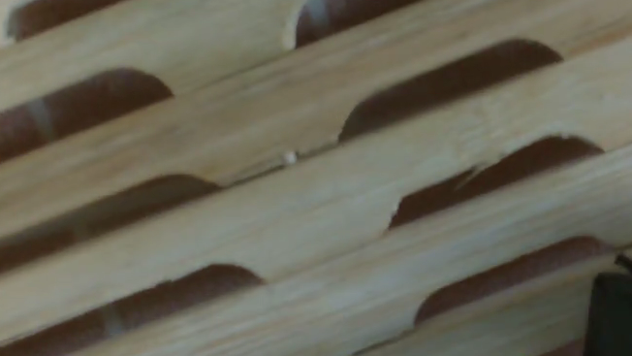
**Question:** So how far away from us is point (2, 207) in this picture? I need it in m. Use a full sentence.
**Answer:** The z-distance from the camera to point (2, 207) is 0.133 m.

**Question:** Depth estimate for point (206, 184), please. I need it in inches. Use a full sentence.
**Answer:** The range from the camera to point (206, 184) is 5.1 in.

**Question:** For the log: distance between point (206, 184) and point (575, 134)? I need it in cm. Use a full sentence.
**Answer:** Between point (206, 184) and point (575, 134), the distance is 5.3 cm.

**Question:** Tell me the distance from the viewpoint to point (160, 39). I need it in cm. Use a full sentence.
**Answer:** The camera is separated from point (160, 39) by 12.9 cm.

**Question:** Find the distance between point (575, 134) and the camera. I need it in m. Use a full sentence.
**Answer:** The camera sees point (575, 134) at a depth of 0.122 m.

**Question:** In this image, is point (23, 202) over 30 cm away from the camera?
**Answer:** No

